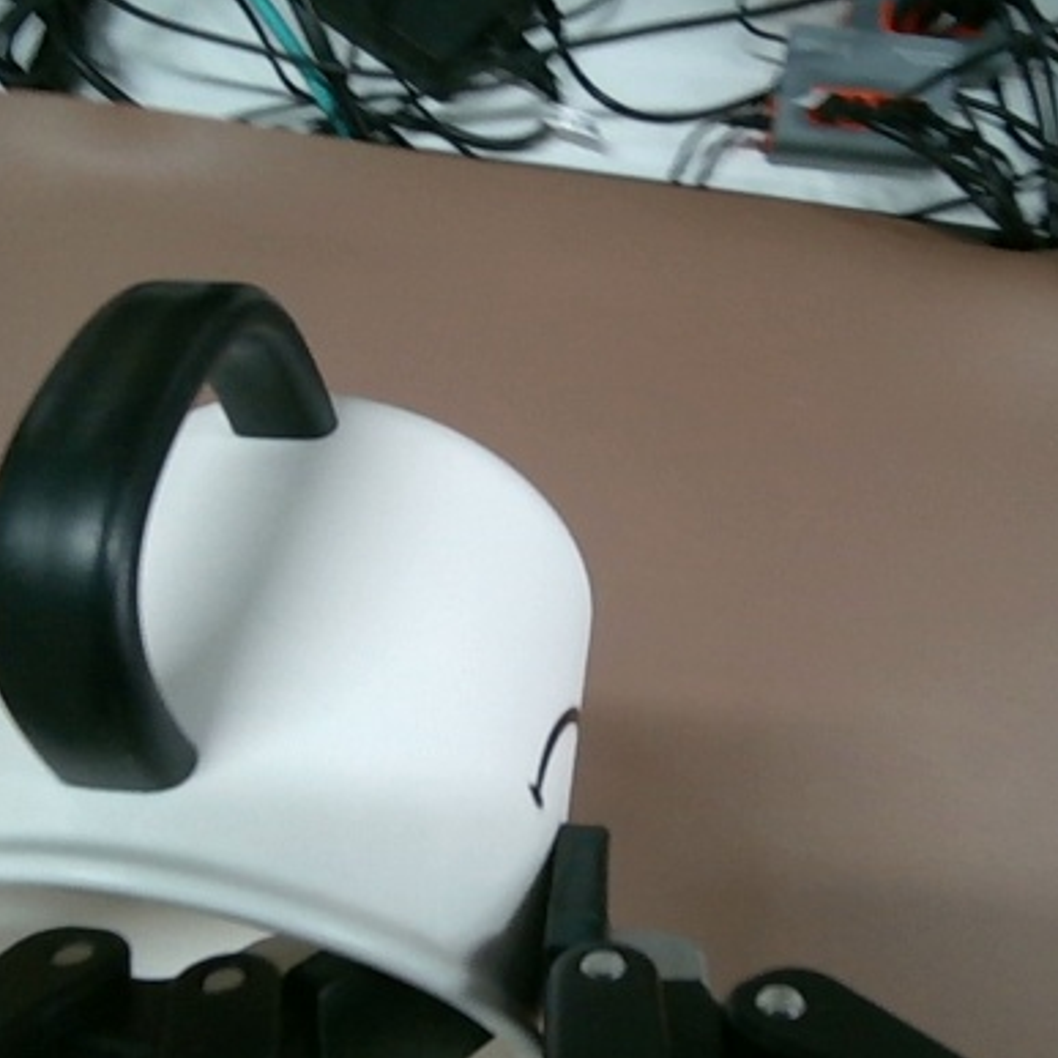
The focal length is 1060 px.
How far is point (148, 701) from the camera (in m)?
0.104
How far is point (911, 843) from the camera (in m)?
0.486
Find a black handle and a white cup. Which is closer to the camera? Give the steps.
Black handle: pixel (58, 556), depth ≈ 9.5 cm
White cup: pixel (356, 597), depth ≈ 13.6 cm
Comparison: 9.5 < 13.6
Closer to the camera: black handle
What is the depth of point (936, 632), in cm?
51.3
